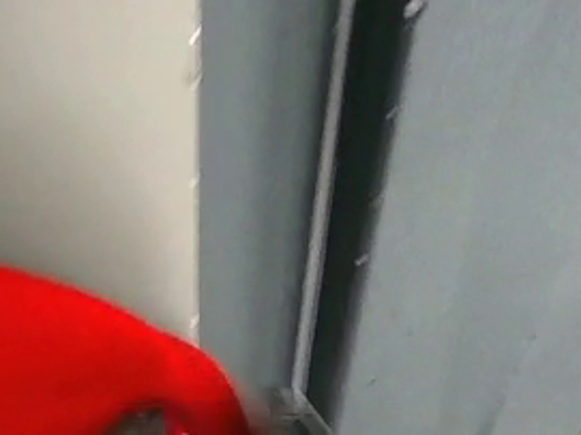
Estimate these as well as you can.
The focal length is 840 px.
the point at x=33, y=414 camera range:
13.5 cm
sensor-to-point at x=202, y=121 distance:
14.1 cm
larger camera distance the point at x=226, y=352 or the point at x=453, y=26:
the point at x=226, y=352
estimated 3D distance, the point at x=226, y=352 to the point at x=33, y=414:
5.7 cm
